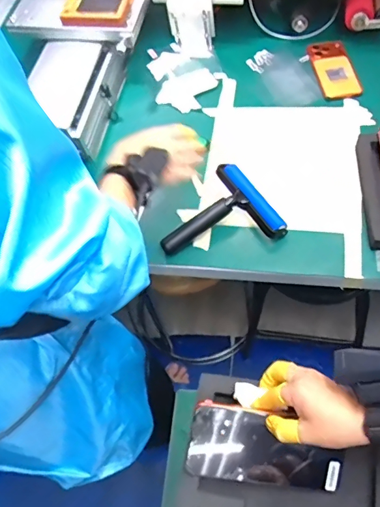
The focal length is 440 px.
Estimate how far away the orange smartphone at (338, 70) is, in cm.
88.9
